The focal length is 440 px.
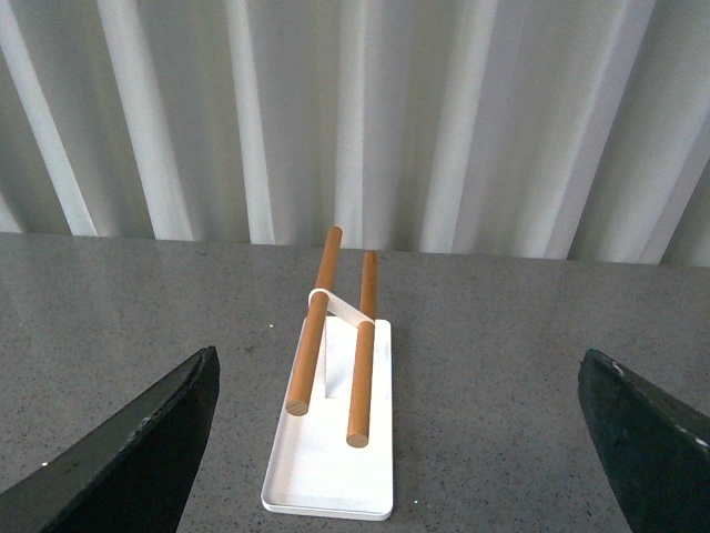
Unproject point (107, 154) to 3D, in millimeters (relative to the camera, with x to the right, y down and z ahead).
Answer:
(-374, -179, 664)

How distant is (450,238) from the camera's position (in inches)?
27.41

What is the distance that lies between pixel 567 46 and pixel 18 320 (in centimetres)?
76.6

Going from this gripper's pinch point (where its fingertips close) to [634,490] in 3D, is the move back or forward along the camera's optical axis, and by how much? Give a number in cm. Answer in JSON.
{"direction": "back", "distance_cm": 1.9}

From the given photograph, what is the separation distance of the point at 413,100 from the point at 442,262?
247 mm

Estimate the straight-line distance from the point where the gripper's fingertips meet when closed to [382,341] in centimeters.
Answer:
42.3

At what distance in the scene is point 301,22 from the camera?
55.6 cm

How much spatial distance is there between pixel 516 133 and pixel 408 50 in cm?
19.8

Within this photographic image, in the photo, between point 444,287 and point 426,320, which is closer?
point 426,320

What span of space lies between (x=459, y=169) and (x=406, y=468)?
413mm

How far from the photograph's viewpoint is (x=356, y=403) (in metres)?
0.306

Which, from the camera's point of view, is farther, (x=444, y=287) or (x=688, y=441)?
(x=444, y=287)

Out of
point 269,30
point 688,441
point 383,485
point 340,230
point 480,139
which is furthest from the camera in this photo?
point 480,139

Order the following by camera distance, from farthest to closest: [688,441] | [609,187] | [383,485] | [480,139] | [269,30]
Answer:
1. [609,187]
2. [480,139]
3. [269,30]
4. [383,485]
5. [688,441]

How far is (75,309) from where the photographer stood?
0.561m

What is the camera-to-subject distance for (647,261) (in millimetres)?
719

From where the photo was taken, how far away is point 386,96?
579 millimetres

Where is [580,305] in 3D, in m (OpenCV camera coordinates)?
(0.316, 0.046, 0.614)

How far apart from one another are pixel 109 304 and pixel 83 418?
194 mm

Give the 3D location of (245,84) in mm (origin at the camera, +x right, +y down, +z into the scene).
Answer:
(-142, -246, 575)

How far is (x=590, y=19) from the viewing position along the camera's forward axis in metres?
0.534

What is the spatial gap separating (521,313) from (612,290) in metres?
0.172

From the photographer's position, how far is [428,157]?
2.120ft

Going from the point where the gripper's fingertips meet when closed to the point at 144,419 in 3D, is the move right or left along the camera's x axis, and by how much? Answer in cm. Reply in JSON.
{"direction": "left", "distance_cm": 4.4}

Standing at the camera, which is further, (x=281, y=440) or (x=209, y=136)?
(x=209, y=136)

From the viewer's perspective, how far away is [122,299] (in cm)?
58.4

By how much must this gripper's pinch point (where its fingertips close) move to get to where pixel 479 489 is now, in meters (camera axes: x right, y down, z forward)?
(0.098, 0.163, 0.273)
